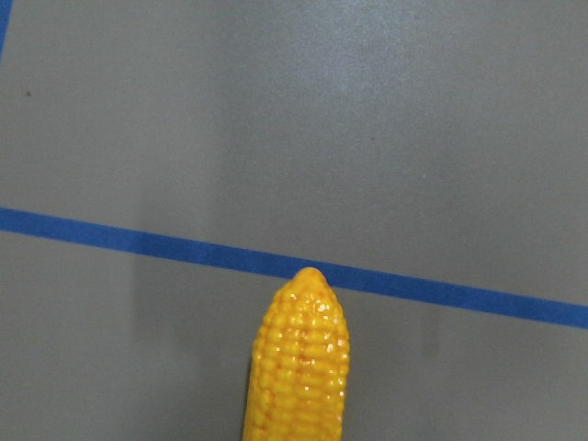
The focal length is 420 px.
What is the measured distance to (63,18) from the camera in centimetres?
19.1

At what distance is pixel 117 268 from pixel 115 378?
0.048m

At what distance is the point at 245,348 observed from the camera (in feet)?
0.614

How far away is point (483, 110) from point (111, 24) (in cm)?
17.2

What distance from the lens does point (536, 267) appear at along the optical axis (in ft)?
0.618

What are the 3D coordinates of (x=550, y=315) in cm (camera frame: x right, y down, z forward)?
(11.4, 4.3, 18.8)

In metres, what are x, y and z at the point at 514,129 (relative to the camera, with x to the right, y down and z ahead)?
(0.099, -0.040, 0.190)

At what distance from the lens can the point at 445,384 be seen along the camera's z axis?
0.614 ft

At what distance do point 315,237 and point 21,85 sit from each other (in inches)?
5.86

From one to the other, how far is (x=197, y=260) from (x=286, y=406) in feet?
0.242

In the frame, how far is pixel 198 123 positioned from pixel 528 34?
0.154m

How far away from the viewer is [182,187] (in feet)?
0.619

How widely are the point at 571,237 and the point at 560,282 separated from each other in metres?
0.021

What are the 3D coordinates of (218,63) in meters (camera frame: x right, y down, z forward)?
(-0.034, -0.070, 0.190)

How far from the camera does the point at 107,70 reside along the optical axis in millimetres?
190

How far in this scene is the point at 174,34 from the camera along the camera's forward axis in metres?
0.191

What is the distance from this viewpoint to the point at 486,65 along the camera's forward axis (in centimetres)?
19.0

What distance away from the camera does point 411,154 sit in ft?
0.621
